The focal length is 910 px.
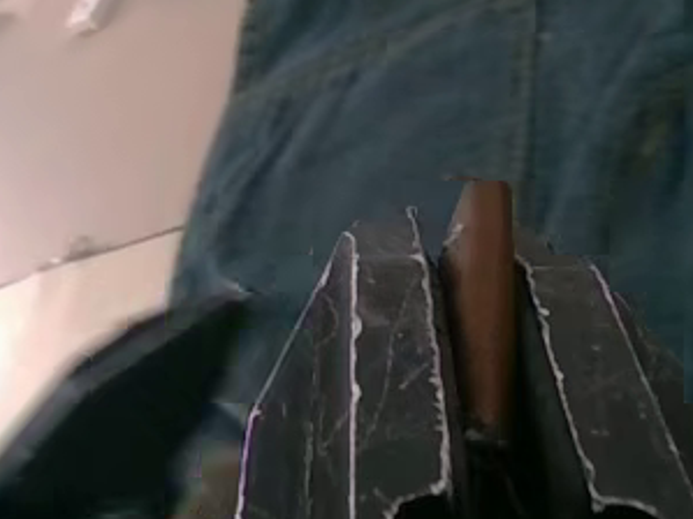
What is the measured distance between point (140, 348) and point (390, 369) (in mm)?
148

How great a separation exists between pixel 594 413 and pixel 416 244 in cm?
2.2

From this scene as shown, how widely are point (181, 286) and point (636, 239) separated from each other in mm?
186

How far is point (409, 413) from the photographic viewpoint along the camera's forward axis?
64mm

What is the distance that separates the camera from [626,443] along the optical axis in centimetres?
6.4

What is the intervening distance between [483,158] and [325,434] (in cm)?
22.0

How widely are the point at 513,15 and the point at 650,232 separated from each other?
11.5cm

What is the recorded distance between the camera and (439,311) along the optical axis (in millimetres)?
73

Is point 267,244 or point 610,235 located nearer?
point 610,235

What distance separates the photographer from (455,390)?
67mm

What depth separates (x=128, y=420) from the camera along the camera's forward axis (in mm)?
175

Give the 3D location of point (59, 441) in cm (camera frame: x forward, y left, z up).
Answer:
(17.3, 5.2, -3.3)

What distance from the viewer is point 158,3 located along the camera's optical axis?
53.4cm

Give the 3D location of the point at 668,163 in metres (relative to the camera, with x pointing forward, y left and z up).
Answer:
(0.223, -0.081, 0.024)

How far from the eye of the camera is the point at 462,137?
0.287 m

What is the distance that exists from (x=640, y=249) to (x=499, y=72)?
9.7cm

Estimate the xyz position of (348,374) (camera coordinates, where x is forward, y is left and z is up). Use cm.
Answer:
(6.8, 0.0, -0.8)

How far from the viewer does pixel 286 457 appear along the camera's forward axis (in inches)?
2.61

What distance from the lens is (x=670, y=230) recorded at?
8.40 inches
